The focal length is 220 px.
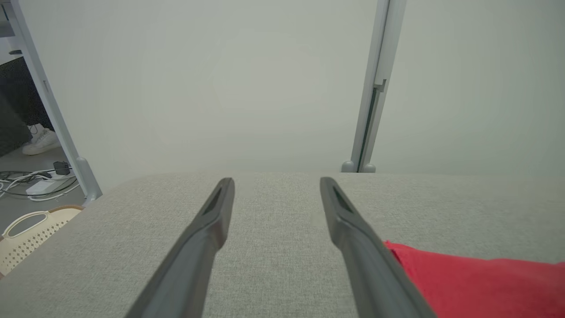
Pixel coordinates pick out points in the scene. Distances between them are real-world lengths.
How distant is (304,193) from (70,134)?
88.3 cm

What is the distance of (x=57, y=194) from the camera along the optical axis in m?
1.026

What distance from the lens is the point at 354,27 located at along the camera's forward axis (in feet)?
1.828

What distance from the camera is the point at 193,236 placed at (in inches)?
2.78

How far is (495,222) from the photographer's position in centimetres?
27.8

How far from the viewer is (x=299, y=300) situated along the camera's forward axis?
19.3 centimetres

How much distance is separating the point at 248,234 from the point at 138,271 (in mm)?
120

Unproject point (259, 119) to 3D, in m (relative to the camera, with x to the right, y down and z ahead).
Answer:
(-0.072, -0.156, 0.685)

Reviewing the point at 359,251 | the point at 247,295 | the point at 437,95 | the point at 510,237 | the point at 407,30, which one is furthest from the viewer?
the point at 437,95

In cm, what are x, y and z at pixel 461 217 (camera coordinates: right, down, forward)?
(24.4, 6.7, 28.7)

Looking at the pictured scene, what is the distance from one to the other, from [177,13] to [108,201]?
0.504 metres

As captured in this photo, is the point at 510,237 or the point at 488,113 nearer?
the point at 510,237

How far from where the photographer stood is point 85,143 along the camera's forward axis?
74.5 centimetres

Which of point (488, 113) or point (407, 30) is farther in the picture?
point (488, 113)

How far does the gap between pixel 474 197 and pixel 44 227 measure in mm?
1100

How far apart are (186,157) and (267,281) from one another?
0.656 m

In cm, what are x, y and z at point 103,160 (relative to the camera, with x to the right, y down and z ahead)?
(-66.1, -3.0, 77.9)

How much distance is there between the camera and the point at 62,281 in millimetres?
214

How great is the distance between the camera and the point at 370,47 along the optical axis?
57.7cm

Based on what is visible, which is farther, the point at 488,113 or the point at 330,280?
the point at 488,113

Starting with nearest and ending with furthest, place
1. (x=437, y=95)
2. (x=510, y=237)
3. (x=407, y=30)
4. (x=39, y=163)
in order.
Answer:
(x=510, y=237)
(x=407, y=30)
(x=437, y=95)
(x=39, y=163)

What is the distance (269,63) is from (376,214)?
0.504m

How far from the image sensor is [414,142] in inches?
27.09
